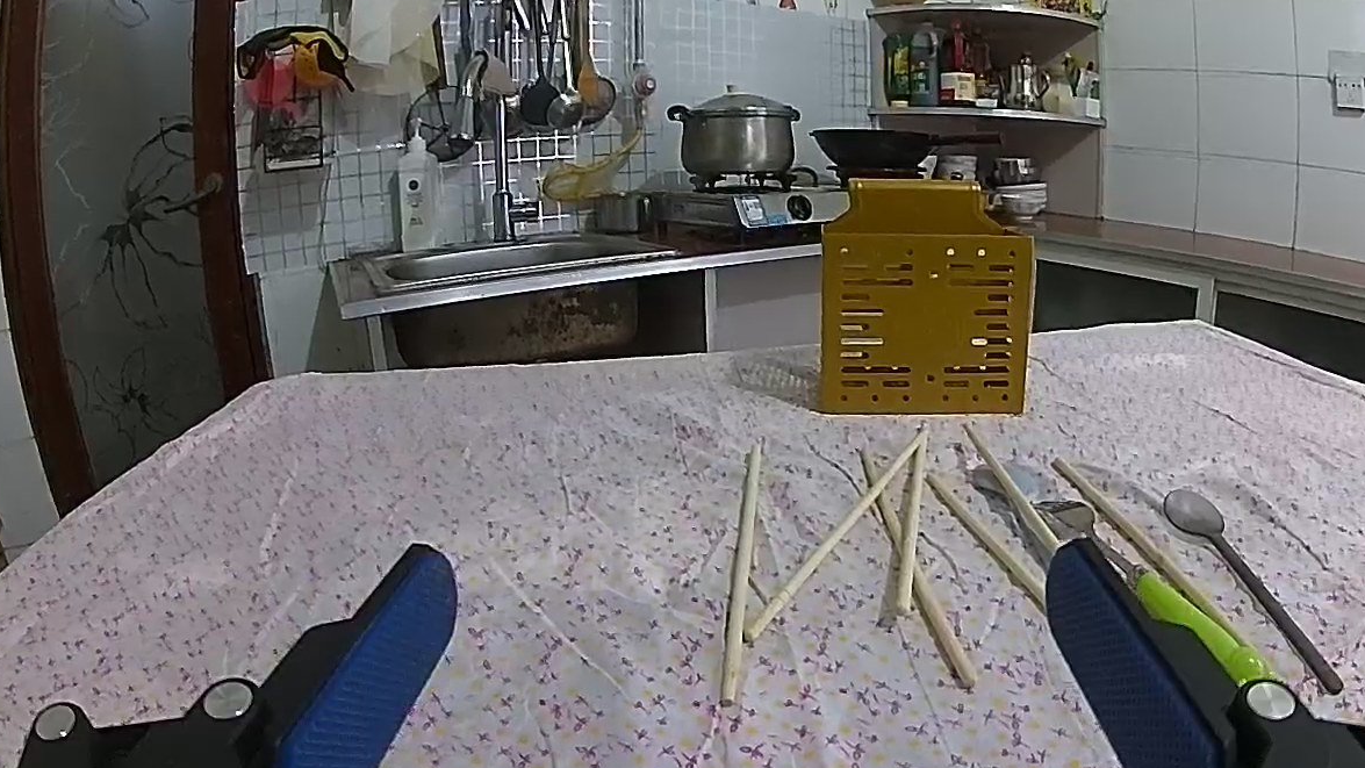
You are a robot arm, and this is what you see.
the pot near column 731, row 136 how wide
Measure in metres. 0.234 m
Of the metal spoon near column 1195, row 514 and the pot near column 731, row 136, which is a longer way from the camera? the pot
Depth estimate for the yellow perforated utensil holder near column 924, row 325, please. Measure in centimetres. 49.5 cm
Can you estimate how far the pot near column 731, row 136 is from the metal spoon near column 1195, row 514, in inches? 49.9 in
